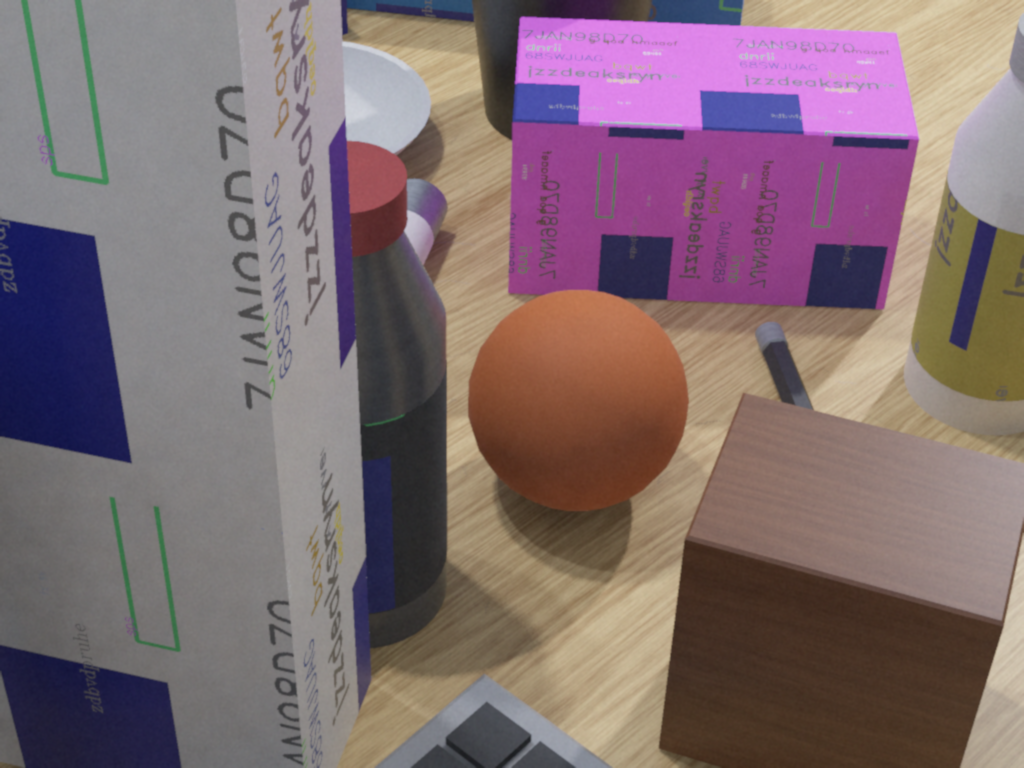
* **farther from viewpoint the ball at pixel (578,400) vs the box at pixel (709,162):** The box.
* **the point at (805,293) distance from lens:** 639 millimeters.
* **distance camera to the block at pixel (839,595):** 439 millimeters.
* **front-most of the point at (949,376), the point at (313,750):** The point at (313,750).
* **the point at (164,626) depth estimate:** 435 millimeters.
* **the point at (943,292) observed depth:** 575 millimeters.
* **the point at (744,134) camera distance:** 596 millimeters.
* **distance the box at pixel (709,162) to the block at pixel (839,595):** 206 millimeters.
